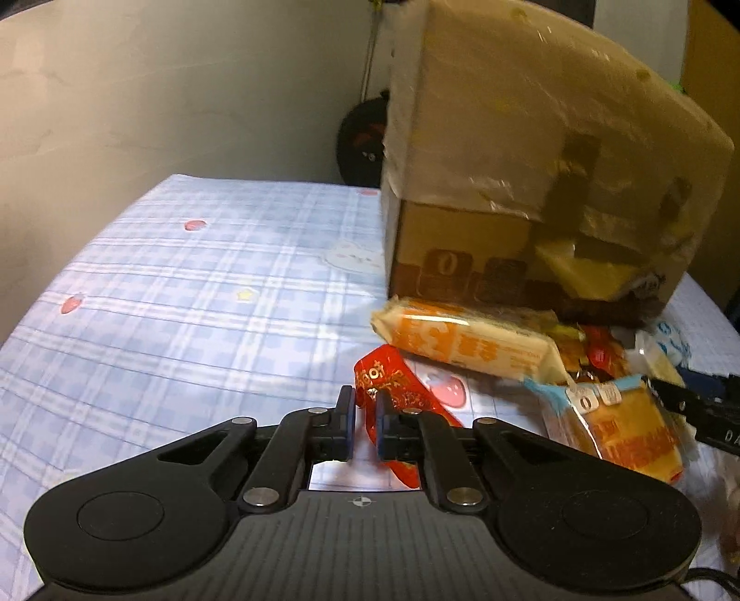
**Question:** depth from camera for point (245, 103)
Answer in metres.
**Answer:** 0.970 m

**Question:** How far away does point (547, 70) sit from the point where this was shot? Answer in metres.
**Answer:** 0.135 m

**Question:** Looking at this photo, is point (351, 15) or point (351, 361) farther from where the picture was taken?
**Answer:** point (351, 15)

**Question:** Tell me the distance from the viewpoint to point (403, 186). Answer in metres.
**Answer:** 0.197 m

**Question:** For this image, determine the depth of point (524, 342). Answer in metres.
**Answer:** 0.184 m

